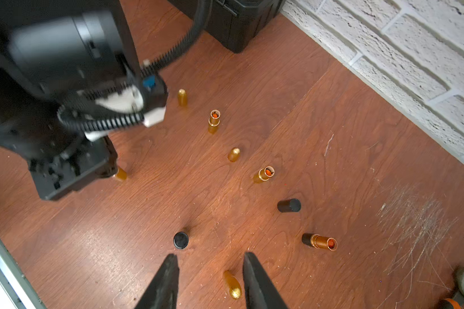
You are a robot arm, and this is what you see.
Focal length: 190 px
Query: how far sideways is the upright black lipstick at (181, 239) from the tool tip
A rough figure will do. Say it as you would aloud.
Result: left four centimetres
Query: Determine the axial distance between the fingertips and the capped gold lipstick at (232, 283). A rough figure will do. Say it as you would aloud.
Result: ten centimetres
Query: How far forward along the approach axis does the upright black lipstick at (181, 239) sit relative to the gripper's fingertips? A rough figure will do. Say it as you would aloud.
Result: eleven centimetres
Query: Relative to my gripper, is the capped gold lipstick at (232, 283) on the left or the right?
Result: right
